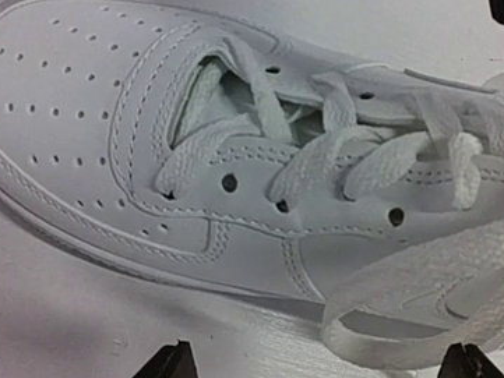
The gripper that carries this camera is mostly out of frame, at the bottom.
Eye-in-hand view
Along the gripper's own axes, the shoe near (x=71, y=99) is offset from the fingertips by 66 mm left, 45 mm up and 41 mm forward.
